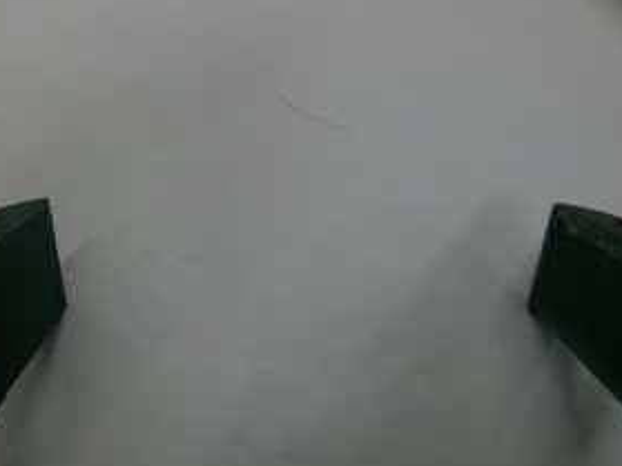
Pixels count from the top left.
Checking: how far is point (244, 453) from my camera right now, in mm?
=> It's 85 millimeters away.
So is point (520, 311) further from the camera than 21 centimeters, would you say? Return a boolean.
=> false
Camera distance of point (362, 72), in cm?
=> About 12.3 centimeters.
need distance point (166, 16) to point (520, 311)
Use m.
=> I'd say 0.111 meters.
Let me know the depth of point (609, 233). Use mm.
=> Roughly 76 millimeters from the viewpoint.
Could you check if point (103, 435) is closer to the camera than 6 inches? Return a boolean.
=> true
